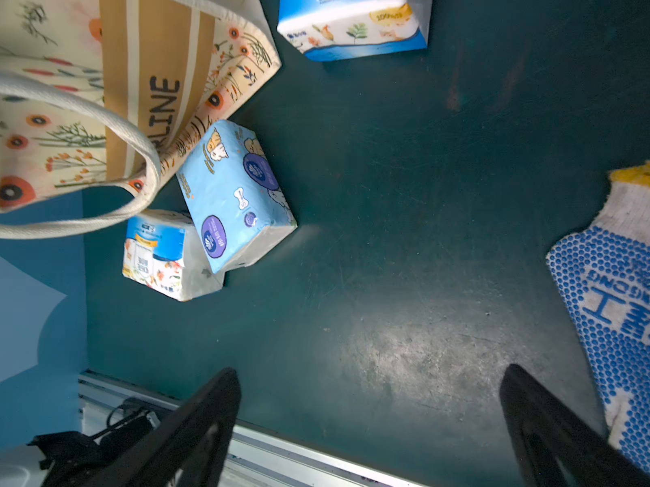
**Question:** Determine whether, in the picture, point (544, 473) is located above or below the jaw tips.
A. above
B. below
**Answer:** B. below

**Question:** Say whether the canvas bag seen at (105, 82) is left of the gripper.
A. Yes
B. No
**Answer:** A. Yes

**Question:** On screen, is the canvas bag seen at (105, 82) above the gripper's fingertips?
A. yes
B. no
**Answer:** A. yes

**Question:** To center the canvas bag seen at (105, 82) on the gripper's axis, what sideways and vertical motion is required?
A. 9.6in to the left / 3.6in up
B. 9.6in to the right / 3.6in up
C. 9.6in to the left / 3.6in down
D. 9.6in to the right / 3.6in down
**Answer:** A. 9.6in to the left / 3.6in up

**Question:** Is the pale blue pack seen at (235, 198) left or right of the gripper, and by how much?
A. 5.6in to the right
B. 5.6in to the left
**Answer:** B. 5.6in to the left

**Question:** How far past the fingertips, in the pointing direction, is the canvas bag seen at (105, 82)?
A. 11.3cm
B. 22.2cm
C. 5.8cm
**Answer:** B. 22.2cm

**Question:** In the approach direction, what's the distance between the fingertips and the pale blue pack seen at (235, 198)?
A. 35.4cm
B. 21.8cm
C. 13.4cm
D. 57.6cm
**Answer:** B. 21.8cm

